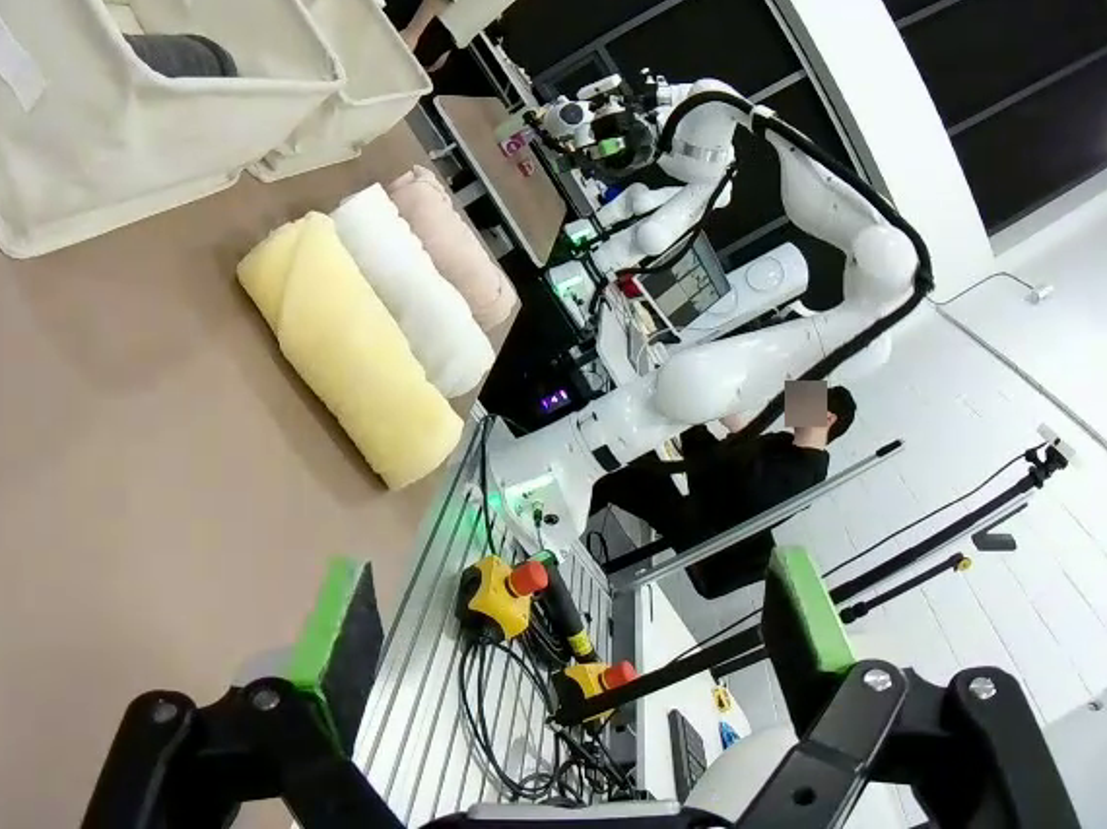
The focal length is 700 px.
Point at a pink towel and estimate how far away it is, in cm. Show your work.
Location: (422, 198)
Edges: (406, 175), (503, 318)
Size in the image = sqrt((503 - 406)^2 + (318 - 175)^2) = 173 px
Actual size ≈ 21.3 cm
Depth = focal length * actual size / size in the image = 700 * 21.3 / 173 = 86.2 cm
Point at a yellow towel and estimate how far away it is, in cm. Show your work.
Location: (344, 344)
Edges: (272, 233), (427, 472)
Size in the image = sqrt((427 - 272)^2 + (472 - 233)^2) = 285 px
Actual size ≈ 21.2 cm
Depth = focal length * actual size / size in the image = 700 * 21.2 / 285 = 52.1 cm
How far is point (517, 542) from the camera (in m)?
1.016
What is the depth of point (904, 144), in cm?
416.6
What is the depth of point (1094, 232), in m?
3.764
